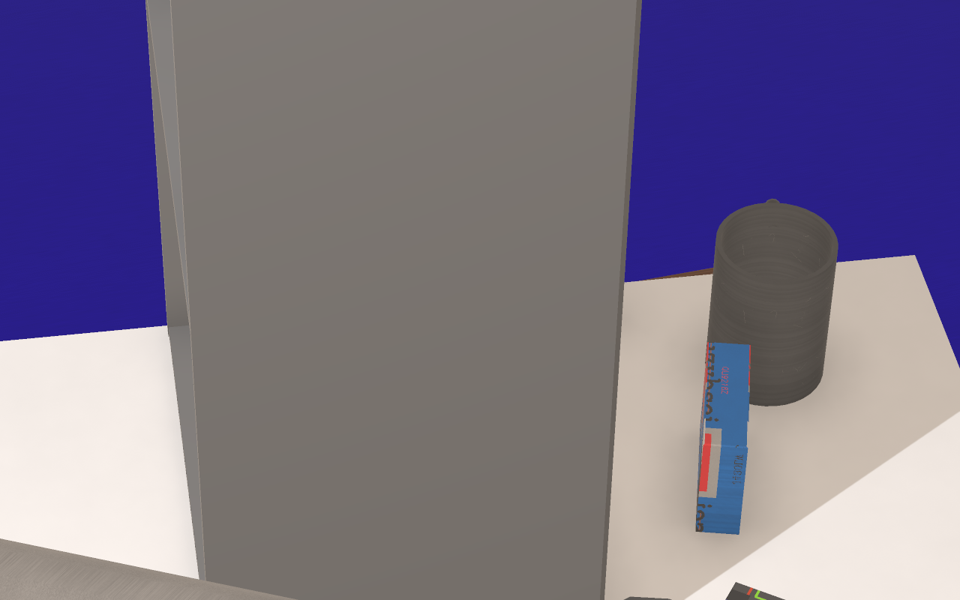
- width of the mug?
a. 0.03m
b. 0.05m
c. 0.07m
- c
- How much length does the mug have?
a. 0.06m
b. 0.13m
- b
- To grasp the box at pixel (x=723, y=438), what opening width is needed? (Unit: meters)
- 0.03m
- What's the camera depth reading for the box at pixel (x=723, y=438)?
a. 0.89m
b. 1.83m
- b
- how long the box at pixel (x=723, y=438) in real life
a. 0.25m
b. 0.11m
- b
